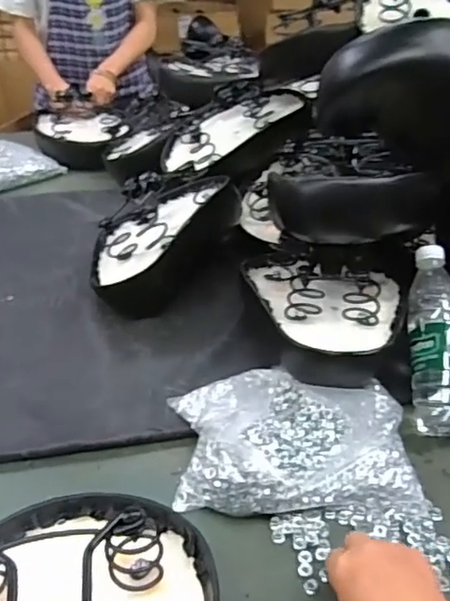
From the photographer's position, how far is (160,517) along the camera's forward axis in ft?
1.629

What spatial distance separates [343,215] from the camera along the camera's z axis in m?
0.613

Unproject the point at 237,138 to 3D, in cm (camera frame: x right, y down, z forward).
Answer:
(2.2, -28.6, 106.5)

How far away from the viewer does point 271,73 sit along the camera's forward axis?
1.074 m

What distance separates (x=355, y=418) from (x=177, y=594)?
0.873 feet

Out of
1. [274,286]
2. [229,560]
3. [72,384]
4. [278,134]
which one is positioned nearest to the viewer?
[229,560]

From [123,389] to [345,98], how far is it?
1.425 ft

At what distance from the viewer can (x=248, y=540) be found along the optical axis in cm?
54.6

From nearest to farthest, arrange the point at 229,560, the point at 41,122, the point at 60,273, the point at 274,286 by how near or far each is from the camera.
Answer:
the point at 229,560 → the point at 274,286 → the point at 60,273 → the point at 41,122

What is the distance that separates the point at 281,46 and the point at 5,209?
1.887ft

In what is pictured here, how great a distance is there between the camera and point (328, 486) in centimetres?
56.6

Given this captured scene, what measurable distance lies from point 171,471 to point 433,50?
0.538 metres

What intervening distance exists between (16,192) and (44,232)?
0.220 meters

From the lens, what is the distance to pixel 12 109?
220.2 cm

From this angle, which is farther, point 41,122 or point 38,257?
point 41,122

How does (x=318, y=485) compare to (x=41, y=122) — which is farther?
(x=41, y=122)

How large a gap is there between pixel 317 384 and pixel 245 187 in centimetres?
41.8

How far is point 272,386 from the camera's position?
2.210 ft

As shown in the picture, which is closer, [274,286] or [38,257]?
[274,286]

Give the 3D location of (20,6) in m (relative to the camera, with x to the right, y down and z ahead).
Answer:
(-0.496, -0.710, 1.485)

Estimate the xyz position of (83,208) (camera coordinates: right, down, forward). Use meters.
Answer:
(-0.264, -0.171, 1.123)

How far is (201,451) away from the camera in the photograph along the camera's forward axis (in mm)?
590

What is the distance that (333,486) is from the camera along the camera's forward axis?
0.567m
